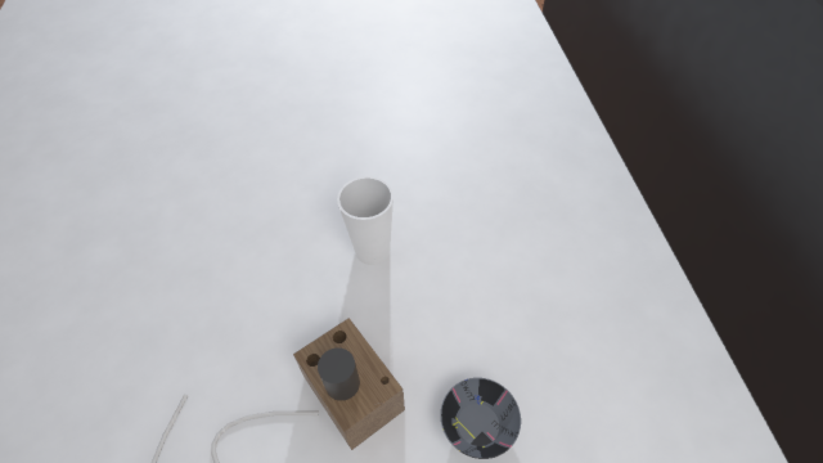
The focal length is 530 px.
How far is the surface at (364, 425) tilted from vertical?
roughly 1°
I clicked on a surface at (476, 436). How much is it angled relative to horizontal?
roughly 0°
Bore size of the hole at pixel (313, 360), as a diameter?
roughly 1.4 cm
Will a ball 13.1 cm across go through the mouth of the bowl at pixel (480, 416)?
no
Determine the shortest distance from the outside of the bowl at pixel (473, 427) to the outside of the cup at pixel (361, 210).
roughly 19.4 cm
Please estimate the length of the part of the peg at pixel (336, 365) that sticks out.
roughly 4.8 cm
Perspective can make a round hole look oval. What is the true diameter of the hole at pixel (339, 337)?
roughly 1.5 cm
